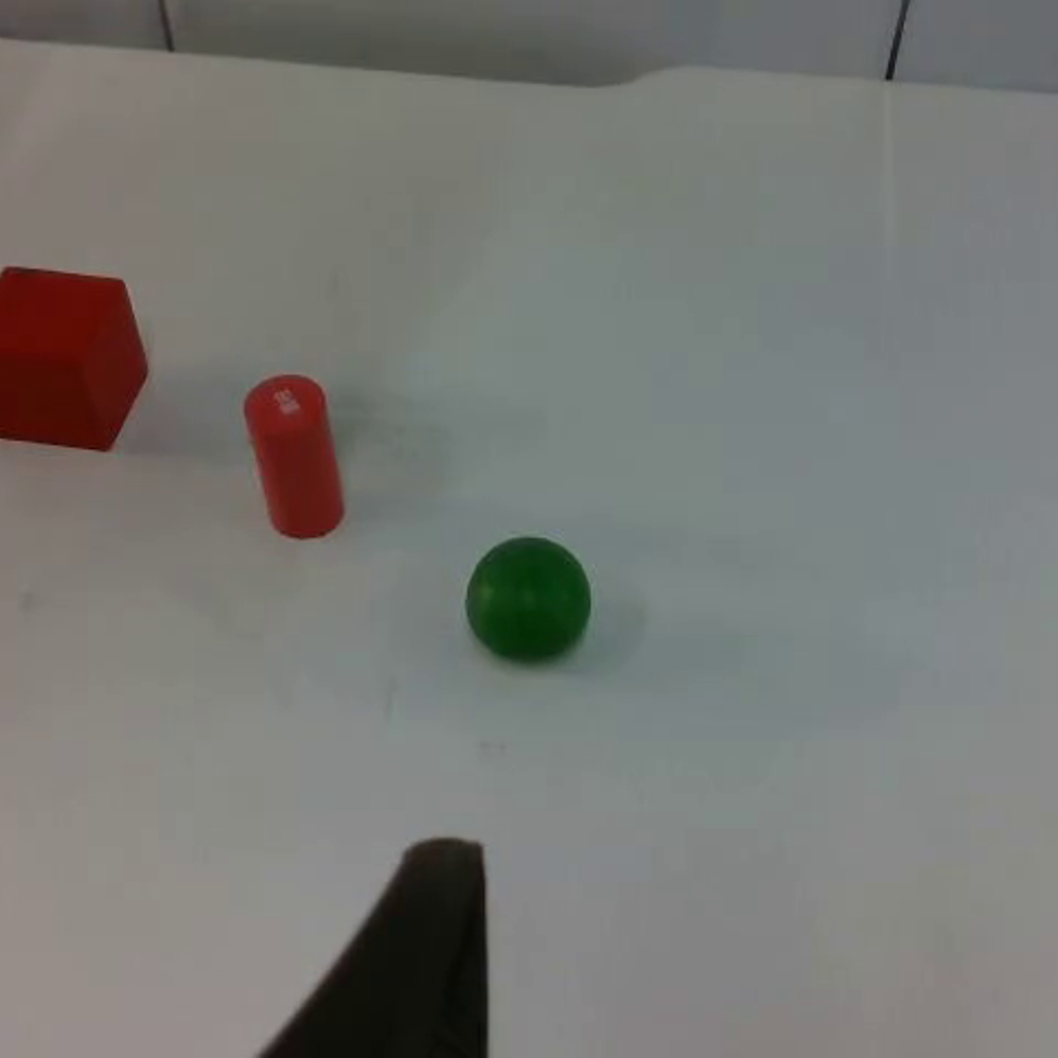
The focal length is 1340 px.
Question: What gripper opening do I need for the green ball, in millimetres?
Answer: Roughly 42 millimetres.

